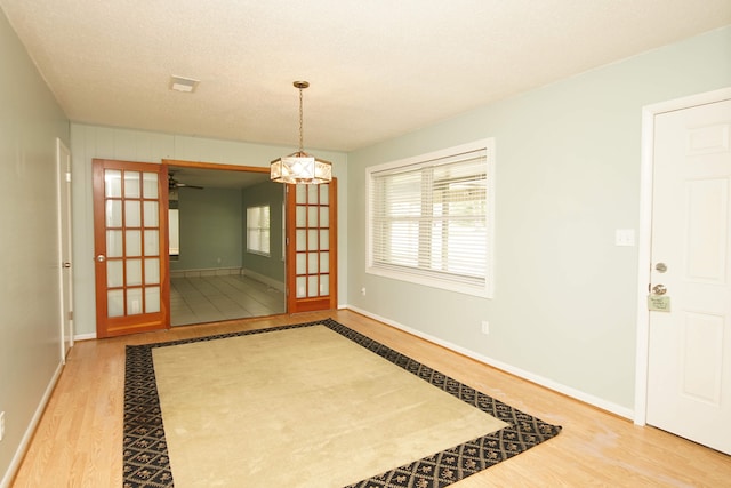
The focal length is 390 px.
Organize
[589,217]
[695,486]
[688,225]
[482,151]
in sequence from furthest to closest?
1. [482,151]
2. [589,217]
3. [688,225]
4. [695,486]

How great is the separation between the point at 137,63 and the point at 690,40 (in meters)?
3.63

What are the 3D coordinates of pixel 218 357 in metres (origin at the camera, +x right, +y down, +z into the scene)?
(-1.46, 1.13, 3.84)

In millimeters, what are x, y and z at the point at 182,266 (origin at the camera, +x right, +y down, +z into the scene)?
(-4675, 583, 9836)

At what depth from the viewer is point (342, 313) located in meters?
5.83

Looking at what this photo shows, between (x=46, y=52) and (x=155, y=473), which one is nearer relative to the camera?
(x=155, y=473)

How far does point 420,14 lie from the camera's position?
212 cm

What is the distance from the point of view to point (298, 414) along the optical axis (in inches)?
106

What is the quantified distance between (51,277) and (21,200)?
3.86ft

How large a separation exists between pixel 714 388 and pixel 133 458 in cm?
339

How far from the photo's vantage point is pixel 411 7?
6.73ft

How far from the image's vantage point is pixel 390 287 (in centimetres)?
515

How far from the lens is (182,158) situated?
195 inches

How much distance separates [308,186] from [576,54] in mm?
4079

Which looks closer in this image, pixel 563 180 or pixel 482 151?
pixel 563 180

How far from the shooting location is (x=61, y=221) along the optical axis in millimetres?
3580

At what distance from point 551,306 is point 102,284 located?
4.76m

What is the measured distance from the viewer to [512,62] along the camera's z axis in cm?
271

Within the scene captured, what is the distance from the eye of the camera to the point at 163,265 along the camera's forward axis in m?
4.88

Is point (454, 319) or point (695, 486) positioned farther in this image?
point (454, 319)

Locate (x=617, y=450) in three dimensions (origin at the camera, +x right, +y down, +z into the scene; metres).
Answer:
(1.49, 1.22, 2.28)

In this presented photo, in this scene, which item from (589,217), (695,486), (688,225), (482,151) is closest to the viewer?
(695,486)

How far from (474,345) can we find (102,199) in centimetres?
445
